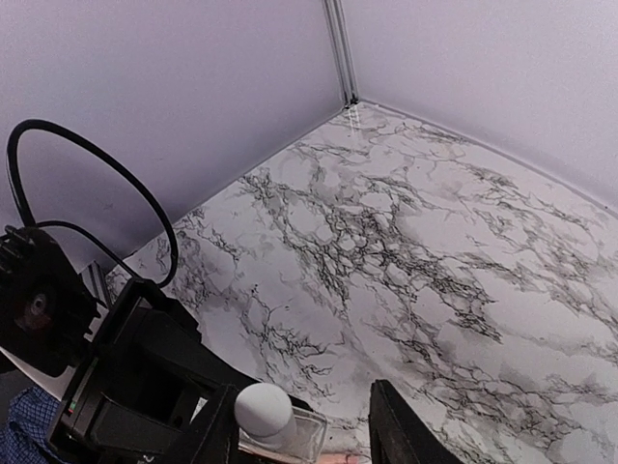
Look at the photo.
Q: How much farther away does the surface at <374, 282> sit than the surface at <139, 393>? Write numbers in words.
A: Thirty-one centimetres
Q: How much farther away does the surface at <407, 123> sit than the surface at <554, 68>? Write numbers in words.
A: Twenty-nine centimetres
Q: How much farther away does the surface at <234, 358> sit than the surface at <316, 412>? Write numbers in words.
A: Seven centimetres
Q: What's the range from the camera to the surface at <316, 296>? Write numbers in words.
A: Forty-four centimetres
